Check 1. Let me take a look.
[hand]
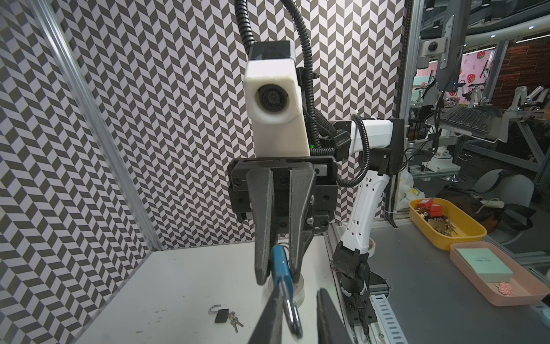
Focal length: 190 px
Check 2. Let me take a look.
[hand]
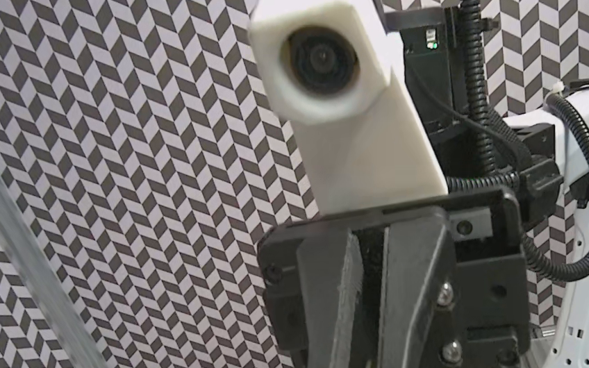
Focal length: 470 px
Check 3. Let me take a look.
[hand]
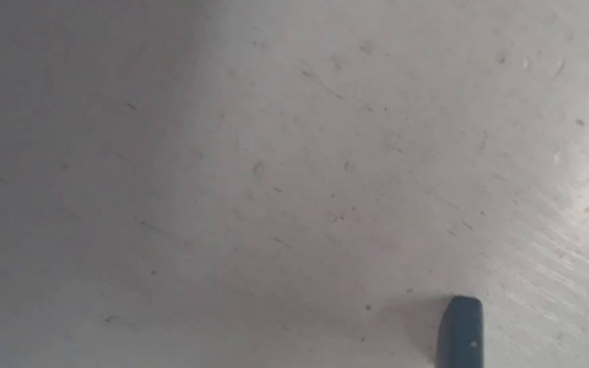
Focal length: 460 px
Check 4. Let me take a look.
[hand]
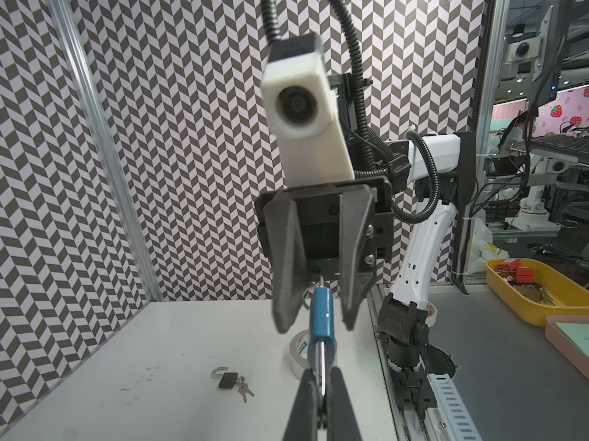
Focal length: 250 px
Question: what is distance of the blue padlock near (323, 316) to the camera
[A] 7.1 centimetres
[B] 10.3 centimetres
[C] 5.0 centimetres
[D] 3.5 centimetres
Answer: [B]

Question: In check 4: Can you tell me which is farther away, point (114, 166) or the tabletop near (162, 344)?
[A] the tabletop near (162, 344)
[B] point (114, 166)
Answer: [B]

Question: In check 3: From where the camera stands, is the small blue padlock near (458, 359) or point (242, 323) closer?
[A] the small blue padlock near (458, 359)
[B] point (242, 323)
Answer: [A]

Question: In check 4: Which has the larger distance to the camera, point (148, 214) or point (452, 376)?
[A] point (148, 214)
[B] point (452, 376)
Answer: [A]

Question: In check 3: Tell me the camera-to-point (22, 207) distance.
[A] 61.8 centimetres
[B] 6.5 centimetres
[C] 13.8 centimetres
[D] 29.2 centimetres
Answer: [C]

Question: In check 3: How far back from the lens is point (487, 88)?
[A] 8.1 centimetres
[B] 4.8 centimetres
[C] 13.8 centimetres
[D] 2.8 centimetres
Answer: [A]

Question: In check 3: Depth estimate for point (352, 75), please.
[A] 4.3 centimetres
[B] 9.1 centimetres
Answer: [B]

